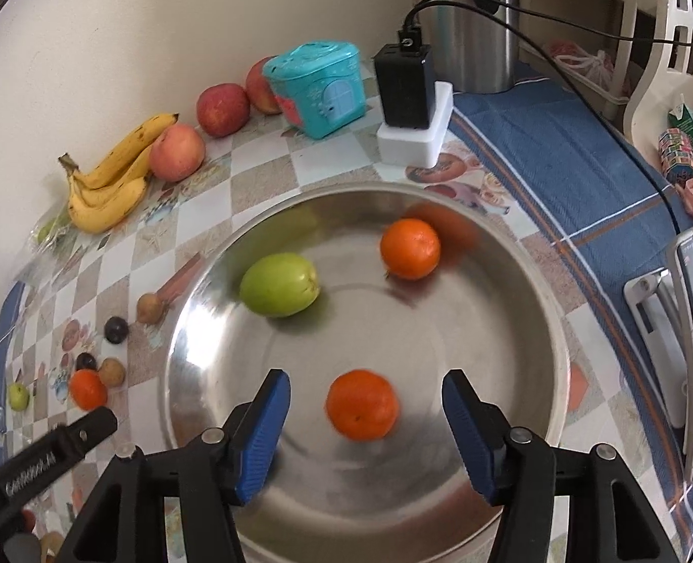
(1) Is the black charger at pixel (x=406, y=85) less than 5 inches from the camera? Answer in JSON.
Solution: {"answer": false}
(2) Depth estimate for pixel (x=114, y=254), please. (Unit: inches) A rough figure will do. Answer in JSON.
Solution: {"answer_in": 12}
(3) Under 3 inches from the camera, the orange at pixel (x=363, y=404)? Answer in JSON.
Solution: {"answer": false}
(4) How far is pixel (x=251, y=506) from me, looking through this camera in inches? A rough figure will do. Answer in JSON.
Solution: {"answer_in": 5}
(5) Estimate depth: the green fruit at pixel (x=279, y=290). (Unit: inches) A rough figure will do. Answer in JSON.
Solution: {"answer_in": 7}
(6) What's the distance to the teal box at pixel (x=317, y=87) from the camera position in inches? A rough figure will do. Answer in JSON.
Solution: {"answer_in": 9}
